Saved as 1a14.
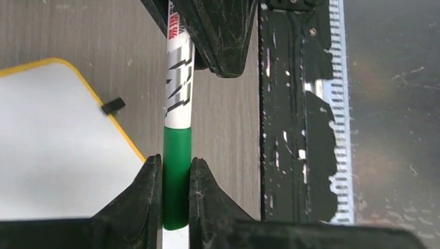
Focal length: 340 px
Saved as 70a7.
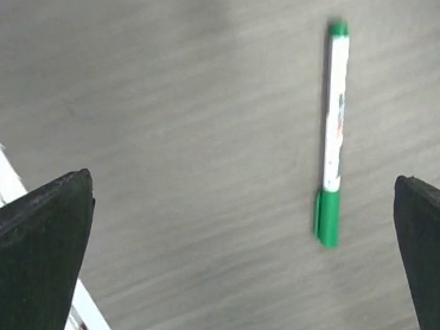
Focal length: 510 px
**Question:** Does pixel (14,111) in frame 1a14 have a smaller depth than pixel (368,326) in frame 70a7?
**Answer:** Yep

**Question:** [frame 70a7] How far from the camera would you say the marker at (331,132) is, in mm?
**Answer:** 302 mm

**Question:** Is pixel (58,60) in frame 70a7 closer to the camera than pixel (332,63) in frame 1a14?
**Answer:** Yep

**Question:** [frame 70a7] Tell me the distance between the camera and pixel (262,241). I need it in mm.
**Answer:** 336 mm

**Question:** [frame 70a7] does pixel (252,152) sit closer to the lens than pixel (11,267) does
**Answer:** Nope

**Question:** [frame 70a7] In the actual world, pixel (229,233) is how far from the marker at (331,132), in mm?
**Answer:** 92 mm

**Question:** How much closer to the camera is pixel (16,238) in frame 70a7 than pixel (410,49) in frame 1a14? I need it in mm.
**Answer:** 437 mm

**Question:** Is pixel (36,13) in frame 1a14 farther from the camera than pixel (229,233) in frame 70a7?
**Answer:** Yep

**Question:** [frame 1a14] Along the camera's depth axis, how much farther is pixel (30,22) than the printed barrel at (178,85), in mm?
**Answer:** 287 mm

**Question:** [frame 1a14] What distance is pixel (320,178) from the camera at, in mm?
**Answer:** 477 mm

